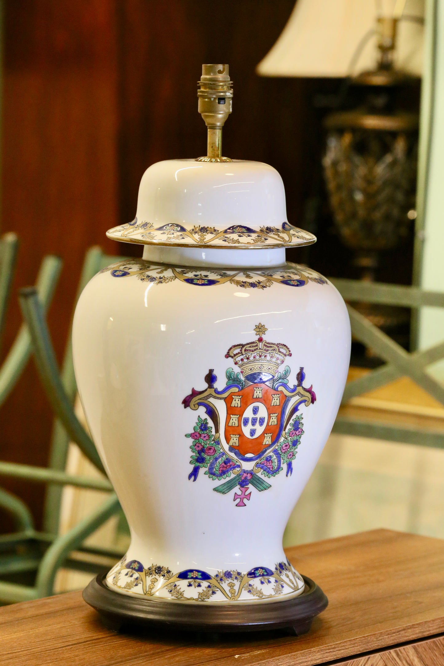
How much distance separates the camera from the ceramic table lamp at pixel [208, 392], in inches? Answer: about 47 in
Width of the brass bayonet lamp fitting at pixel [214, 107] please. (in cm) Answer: about 3 cm
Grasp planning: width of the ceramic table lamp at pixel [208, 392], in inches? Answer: about 9 in
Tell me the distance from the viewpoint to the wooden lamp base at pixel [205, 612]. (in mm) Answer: about 1234 mm
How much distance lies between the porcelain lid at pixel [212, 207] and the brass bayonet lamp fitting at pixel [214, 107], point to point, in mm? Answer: about 102 mm
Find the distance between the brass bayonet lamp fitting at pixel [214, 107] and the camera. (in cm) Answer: about 128 cm
